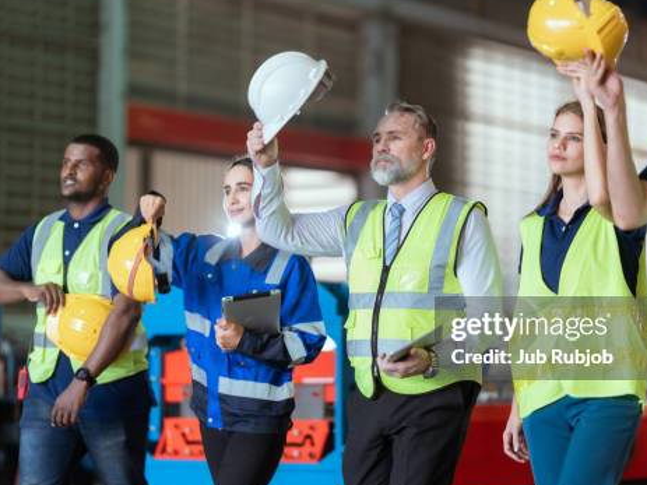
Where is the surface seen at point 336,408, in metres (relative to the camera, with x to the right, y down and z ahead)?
(0.05, 0.69, 11.36)

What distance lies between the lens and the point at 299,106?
829cm

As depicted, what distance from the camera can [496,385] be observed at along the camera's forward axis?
48.2ft

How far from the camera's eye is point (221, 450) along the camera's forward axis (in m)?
8.79

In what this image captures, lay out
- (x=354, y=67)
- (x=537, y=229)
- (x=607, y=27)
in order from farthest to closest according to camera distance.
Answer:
(x=354, y=67) > (x=537, y=229) > (x=607, y=27)

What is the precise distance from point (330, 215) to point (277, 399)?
2.05 ft

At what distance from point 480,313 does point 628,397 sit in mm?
661

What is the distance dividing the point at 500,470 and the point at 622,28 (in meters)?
5.30

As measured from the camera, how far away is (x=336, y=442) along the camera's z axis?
1134 centimetres

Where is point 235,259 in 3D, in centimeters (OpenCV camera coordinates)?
(-29, 6, 906)

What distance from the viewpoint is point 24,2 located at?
26.6 meters

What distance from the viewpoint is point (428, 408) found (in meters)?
7.73

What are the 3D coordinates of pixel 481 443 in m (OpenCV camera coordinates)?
(0.65, 0.83, 11.36)

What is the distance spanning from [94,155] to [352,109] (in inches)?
935

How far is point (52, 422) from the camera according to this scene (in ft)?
30.3

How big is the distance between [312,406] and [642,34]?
1177 inches

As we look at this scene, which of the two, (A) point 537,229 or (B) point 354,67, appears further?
(B) point 354,67

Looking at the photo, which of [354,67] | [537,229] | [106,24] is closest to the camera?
[537,229]

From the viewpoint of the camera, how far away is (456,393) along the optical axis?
25.7 feet

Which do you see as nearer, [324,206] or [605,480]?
[605,480]

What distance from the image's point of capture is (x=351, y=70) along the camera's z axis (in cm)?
3331

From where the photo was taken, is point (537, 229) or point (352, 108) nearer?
point (537, 229)

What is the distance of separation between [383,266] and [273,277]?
0.99 meters
